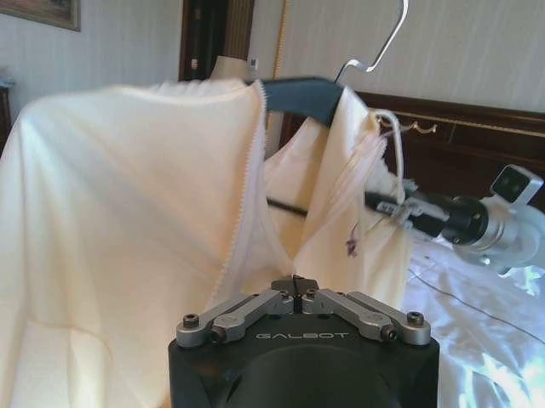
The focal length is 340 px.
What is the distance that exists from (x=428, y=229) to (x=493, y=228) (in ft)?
0.313

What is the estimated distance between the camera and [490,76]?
5.374ft

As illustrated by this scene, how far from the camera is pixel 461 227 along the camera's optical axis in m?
0.427

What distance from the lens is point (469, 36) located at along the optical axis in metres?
1.686

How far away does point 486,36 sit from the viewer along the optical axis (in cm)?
163.5

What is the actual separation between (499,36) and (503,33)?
18 millimetres

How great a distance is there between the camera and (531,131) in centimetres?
149.5

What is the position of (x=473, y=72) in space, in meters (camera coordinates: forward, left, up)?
(1.690, -1.007, 0.690)

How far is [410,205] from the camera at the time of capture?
0.396 metres

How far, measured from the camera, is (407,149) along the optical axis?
1.905 meters

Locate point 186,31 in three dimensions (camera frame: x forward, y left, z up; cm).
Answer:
(336.6, 89.4, 178.5)

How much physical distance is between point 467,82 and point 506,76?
16.4cm

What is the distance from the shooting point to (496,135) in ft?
5.218

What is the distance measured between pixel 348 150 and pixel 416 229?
0.171 meters

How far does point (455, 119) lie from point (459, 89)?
6.59 inches

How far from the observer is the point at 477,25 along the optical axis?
1.657 meters

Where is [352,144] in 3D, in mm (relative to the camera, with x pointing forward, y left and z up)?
(303, -70, 58)
